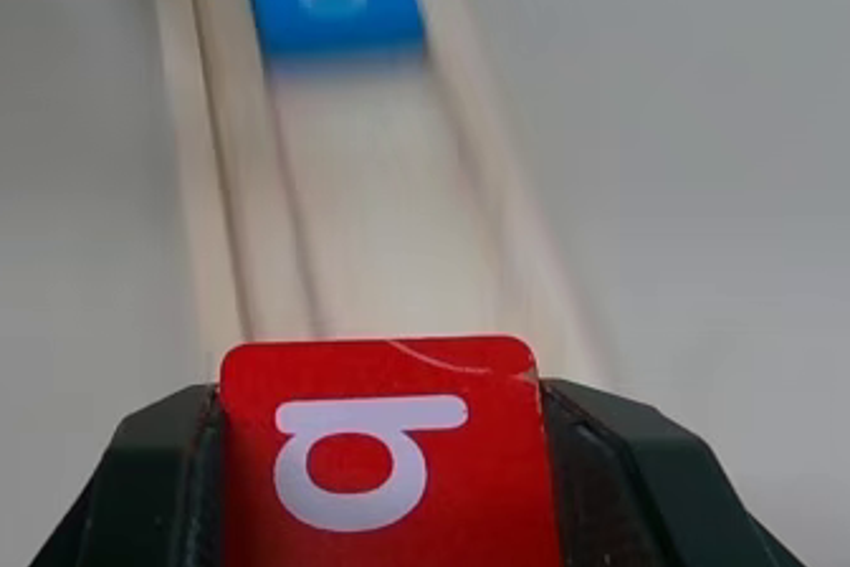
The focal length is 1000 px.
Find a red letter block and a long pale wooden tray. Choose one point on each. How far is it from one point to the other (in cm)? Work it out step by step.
Red letter block: at (388, 515), depth ≈ 9.0 cm
Long pale wooden tray: at (360, 203), depth ≈ 18.0 cm
Offset across the image ≈ 3.8 cm
Depth offset = 18.0 − 9.0 = 9.0 cm
Distance = √(offset across the image² + depth offset²) = √(3.8² + 9.0²) = 9.8 cm
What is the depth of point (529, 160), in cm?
18.7
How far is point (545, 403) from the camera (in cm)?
9.5
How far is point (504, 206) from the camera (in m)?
0.18
